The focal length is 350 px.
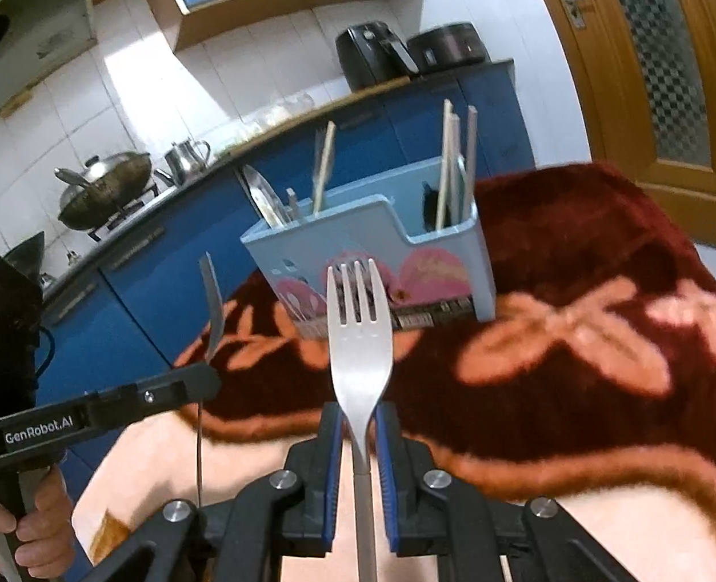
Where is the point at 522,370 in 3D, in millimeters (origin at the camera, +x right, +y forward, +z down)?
(100, 192, 47)

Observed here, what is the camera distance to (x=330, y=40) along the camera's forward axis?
126.4cm

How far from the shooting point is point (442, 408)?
19.6 cm

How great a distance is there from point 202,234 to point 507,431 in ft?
2.424

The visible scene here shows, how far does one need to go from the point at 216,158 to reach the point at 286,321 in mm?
994

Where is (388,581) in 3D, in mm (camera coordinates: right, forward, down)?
(15, 119, 131)

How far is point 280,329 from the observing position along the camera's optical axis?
39.8 cm

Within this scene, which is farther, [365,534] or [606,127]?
[606,127]

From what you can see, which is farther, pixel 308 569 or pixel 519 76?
pixel 519 76

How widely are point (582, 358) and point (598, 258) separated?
0.402 feet

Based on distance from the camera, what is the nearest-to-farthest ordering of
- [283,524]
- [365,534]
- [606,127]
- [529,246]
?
[283,524]
[365,534]
[529,246]
[606,127]

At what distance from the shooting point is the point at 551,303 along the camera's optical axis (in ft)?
0.831

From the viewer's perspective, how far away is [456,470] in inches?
6.19

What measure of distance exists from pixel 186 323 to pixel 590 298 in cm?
77.7

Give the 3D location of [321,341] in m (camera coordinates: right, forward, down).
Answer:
(-0.033, 0.314, 0.045)

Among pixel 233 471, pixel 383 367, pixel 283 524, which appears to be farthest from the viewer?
pixel 233 471

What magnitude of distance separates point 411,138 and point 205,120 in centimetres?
73.9

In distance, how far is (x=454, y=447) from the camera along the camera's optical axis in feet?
0.555

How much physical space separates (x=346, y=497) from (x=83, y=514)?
30.6 centimetres

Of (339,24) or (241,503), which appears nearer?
(241,503)

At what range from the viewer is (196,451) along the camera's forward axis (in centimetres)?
25.0

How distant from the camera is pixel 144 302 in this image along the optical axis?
67.9 centimetres

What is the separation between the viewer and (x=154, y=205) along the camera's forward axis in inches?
25.29
